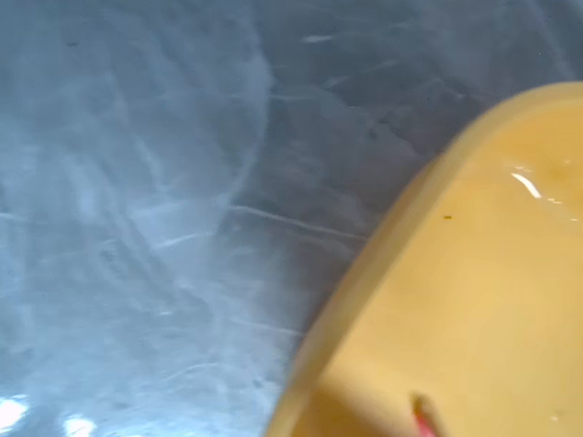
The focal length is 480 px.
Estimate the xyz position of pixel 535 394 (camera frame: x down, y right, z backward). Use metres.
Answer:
(0.070, 0.103, -0.184)

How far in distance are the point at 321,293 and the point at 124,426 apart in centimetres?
8.2

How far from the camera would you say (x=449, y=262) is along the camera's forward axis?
17.9 cm

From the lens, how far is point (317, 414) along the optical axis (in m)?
0.18

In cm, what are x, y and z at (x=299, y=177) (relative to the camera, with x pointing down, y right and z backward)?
(-1.4, 0.4, -17.9)

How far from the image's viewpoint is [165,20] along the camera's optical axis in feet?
0.57

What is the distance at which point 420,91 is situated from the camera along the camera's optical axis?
0.586ft

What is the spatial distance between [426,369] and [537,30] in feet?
0.44

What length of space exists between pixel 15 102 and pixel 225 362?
10.7cm

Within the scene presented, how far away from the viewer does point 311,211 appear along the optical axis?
0.18 m

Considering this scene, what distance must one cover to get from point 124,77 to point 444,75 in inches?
4.49

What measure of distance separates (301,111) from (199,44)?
4.0 centimetres

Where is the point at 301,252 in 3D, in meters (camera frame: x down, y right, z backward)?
(0.012, 0.005, -0.181)

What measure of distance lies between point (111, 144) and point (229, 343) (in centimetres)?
7.6

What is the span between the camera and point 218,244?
179 mm

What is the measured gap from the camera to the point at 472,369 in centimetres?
18.2

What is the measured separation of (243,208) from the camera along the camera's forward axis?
0.18 meters

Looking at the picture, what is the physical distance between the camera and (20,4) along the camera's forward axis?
0.567ft
